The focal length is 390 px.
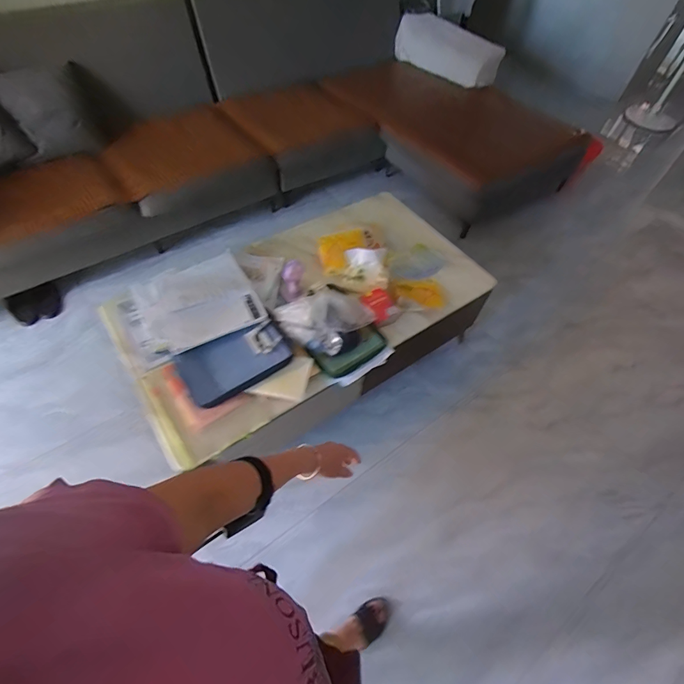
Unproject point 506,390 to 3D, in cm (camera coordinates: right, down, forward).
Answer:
(74.5, 22.1, 175.9)

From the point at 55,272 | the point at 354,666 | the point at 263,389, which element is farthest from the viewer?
the point at 55,272

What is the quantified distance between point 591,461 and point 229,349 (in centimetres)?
143.7

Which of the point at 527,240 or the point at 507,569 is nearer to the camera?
the point at 507,569

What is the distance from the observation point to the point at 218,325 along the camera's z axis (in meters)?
1.192

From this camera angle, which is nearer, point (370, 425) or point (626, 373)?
point (370, 425)

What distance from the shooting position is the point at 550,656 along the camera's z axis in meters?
1.150

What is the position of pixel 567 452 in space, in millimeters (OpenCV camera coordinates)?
(915, 451, 1579)

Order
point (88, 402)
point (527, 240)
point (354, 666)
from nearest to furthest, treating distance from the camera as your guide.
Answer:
point (354, 666) < point (88, 402) < point (527, 240)

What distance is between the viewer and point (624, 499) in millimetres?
1433

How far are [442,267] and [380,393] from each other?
1.846 ft

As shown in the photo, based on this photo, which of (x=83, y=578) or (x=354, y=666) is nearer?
(x=83, y=578)

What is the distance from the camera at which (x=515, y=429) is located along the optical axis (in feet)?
5.504

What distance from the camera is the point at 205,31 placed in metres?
2.110

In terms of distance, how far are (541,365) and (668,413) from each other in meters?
0.565

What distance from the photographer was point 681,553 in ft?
4.642

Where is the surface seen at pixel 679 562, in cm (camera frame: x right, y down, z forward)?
(121.2, 79.2, 139.8)

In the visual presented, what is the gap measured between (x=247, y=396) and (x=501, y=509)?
1.050m

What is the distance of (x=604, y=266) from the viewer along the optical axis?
1.907 metres

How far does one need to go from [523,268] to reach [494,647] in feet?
6.090

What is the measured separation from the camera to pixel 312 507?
1359mm

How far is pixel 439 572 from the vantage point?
1.289 metres

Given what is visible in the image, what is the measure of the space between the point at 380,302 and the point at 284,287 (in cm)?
34.7
